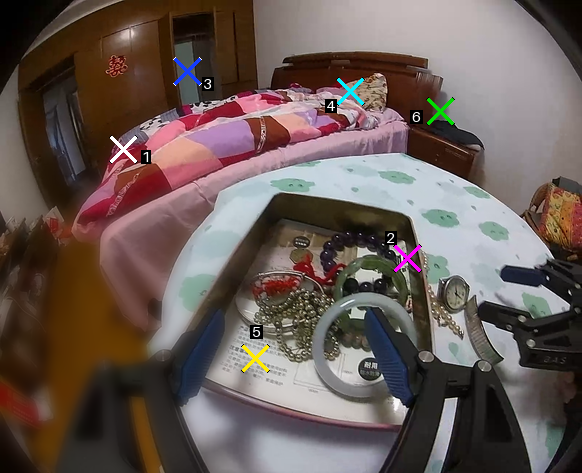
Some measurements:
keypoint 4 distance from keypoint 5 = 186.9 centimeters
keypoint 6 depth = 127.7 centimeters
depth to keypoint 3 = 248.2 centimeters
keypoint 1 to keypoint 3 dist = 279.7 centimeters
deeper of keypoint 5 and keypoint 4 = keypoint 4
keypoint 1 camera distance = 102.2 centimeters
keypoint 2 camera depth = 20.6 centimeters
